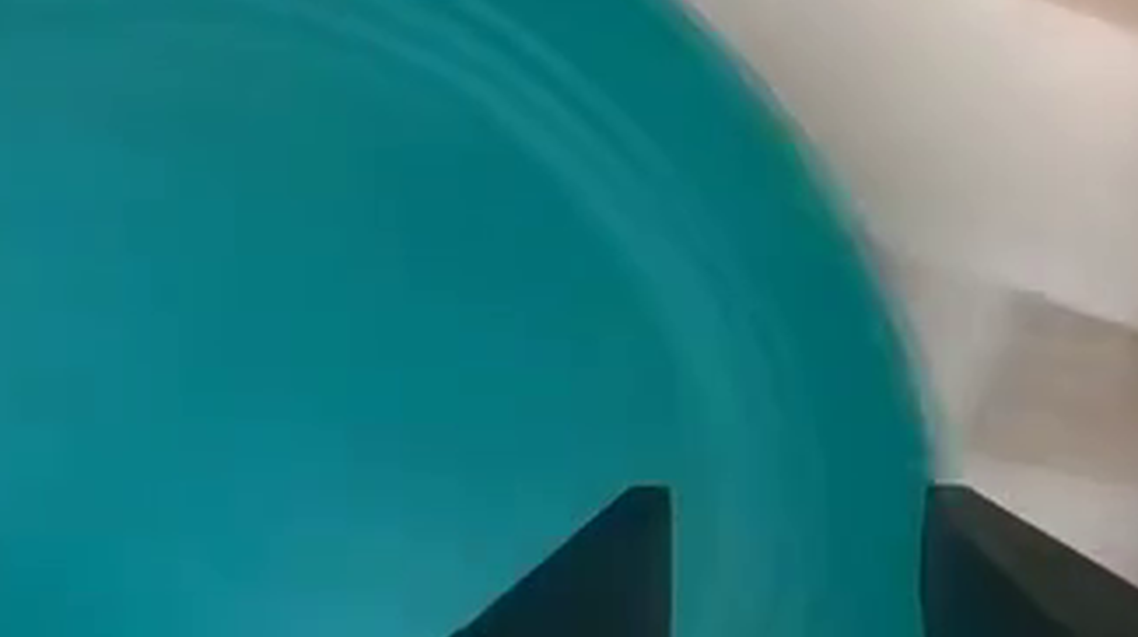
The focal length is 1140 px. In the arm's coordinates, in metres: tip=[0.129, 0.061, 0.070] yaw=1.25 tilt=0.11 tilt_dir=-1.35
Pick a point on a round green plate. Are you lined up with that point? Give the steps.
Round green plate: pixel (204, 225)
Where the gripper would land: (800, 255)
Error right in the picture ≈ -0.096 m
Error up in the picture ≈ 0.003 m
Picture right, in the arm's axes = (cos(yaw), sin(yaw)) = (cos(1.25), sin(1.25)) = (0.315, 0.949)
Picture up, in the arm's axes = (-sin(yaw), cos(yaw)) = (-0.949, 0.315)
Move = error right × picture right + error up × picture up = -0.096 × (0.315, 0.949) + 0.003 × (-0.949, 0.315) = (-0.033, -0.090) m
Target = tip + move = (0.129, 0.061) + (-0.033, -0.090) = (0.096, -0.029) m
Length of the move = √((-0.033)² + (-0.090)²) = 0.096 m
Lined up (within 0.02 m)? 0.096 ≥ 0.02, so no
